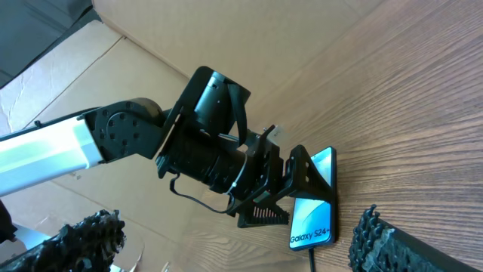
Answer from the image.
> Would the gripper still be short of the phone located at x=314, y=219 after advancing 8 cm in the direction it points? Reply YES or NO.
YES.
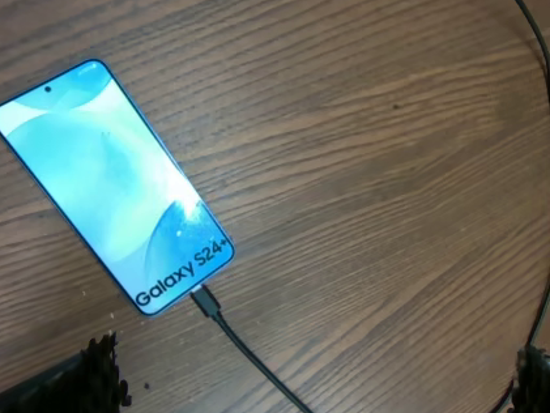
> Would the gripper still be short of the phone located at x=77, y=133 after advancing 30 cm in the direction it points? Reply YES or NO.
NO.
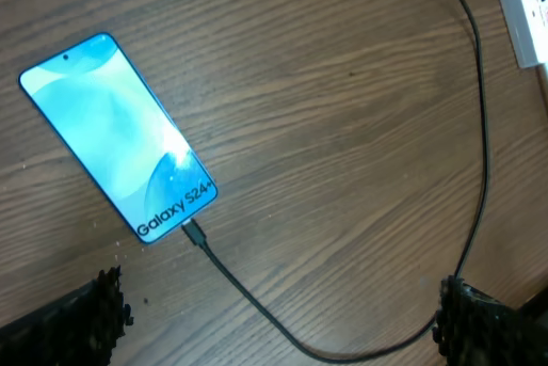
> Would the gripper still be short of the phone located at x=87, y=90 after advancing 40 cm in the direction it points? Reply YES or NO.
NO.
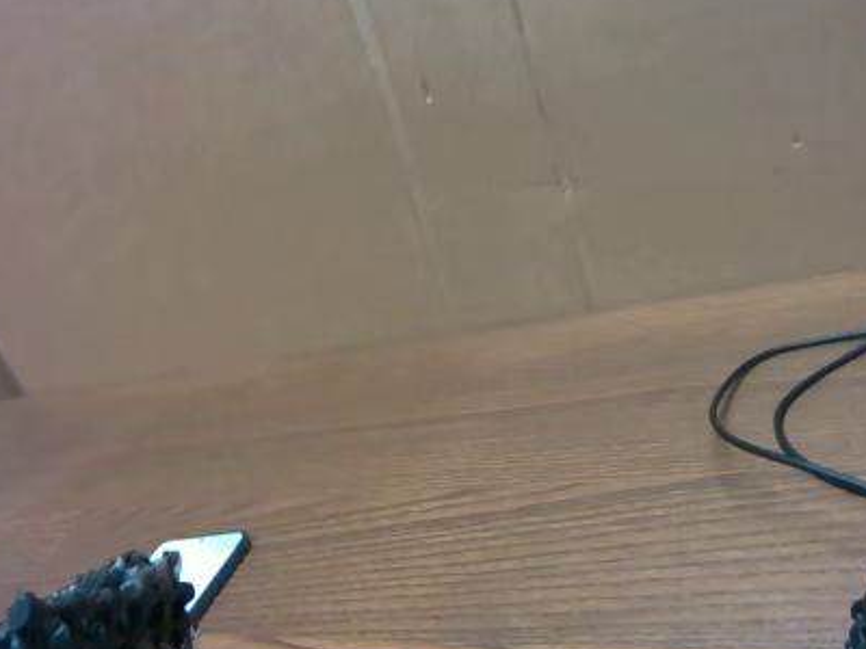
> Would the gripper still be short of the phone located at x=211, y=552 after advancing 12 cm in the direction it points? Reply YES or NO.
YES.
